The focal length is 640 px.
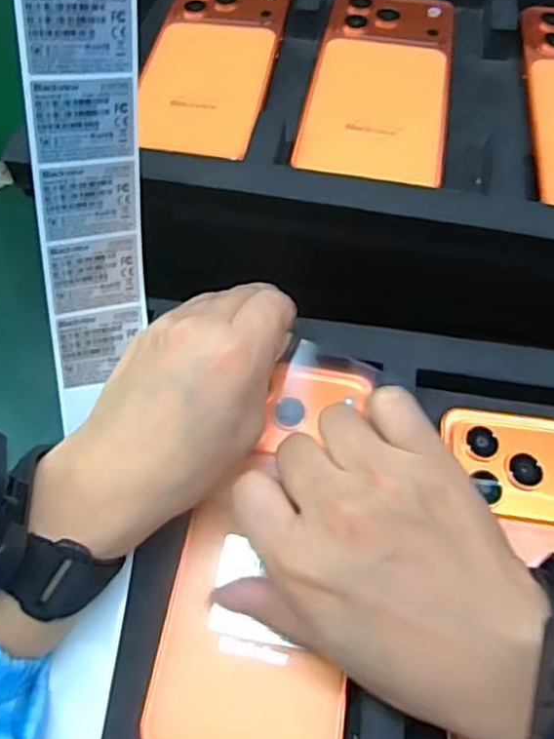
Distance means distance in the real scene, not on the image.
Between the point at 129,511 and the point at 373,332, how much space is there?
0.512ft

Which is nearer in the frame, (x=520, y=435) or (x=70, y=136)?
(x=70, y=136)

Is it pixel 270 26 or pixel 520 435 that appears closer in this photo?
pixel 520 435

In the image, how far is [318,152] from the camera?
315mm

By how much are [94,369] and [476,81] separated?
0.869ft

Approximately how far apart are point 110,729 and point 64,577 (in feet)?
0.193

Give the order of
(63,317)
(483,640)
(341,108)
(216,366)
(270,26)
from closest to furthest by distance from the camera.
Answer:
(483,640), (216,366), (63,317), (341,108), (270,26)

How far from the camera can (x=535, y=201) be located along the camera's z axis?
0.301 metres

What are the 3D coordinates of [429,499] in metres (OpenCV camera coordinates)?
(0.053, 0.042, 0.244)

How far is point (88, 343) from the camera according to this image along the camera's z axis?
30.6cm

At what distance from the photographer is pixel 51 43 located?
217 mm

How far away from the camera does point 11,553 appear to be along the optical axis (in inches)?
9.20

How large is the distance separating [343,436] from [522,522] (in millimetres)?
97

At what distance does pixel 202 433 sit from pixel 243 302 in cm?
5.9

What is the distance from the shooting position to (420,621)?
23.7cm

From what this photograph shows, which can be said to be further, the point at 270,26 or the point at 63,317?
the point at 270,26

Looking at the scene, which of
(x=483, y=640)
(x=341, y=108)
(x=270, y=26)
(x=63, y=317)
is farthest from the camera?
(x=270, y=26)

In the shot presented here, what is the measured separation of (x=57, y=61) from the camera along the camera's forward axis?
22.3 centimetres

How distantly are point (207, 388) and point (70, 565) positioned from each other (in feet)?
0.259

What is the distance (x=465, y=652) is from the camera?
0.767 feet

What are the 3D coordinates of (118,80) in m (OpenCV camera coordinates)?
(-0.064, -0.115, 0.235)

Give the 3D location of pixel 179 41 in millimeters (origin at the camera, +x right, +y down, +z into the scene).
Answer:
(-59, -198, 353)

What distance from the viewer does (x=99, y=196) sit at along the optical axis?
0.879ft
